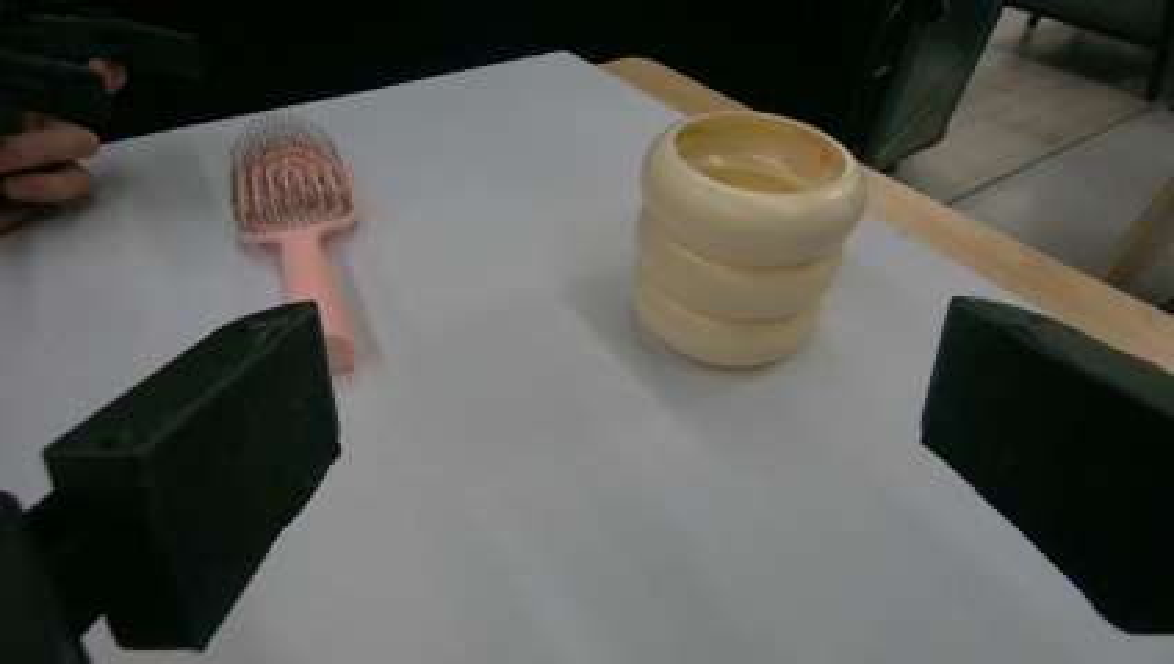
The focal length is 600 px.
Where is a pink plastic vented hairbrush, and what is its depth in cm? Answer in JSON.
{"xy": [294, 206], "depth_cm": 36.4}
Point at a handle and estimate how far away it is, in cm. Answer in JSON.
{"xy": [308, 283], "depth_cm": 30.5}
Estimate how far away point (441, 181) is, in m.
0.432
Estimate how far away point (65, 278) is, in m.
0.340
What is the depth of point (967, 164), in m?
2.023
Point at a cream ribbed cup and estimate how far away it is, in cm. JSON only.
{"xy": [715, 189], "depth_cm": 24.9}
